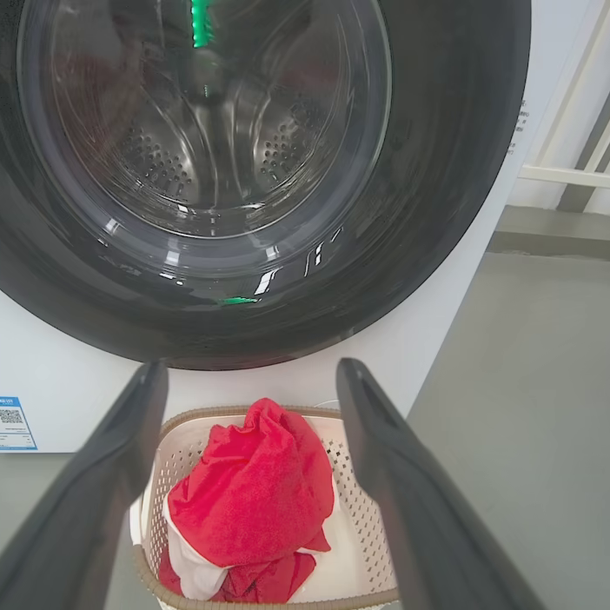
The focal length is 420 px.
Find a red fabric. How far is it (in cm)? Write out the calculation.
Pixel: (248, 502)
Endpoints: (194, 548), (329, 464)
Size in pixels = √((329 − 194)² + (548 − 464)²) = 159 px
Actual size ≈ 18.5 cm
Distance = focal length × actual size / size in pixels = 420 × 18.5 / 159 = 48.9 cm
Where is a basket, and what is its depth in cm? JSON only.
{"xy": [183, 437], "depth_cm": 53.7}
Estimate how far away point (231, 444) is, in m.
0.481
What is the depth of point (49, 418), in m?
0.571
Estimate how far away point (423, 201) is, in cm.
39.9
